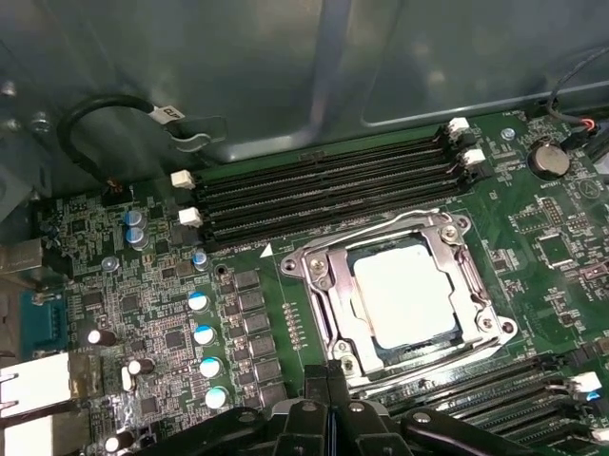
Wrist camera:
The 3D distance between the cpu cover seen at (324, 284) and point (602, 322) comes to 14.2 centimeters.
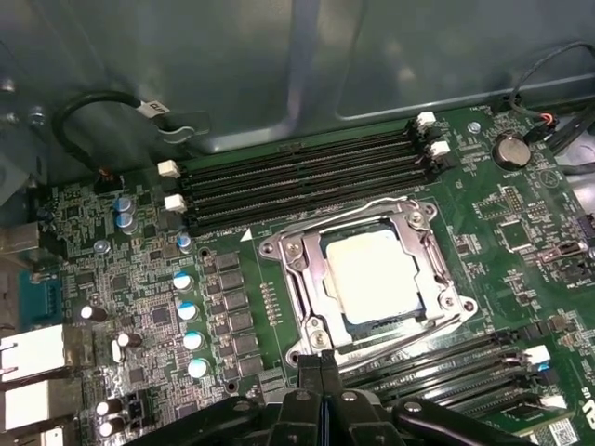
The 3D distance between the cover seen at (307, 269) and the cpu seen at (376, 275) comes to 3.5 centimeters.
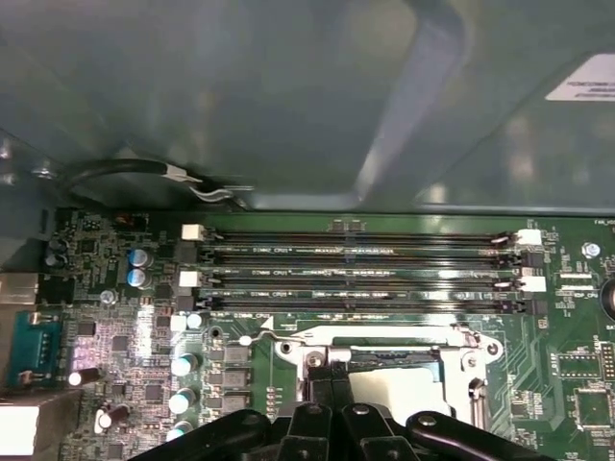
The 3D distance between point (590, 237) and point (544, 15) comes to 16.3 centimeters.
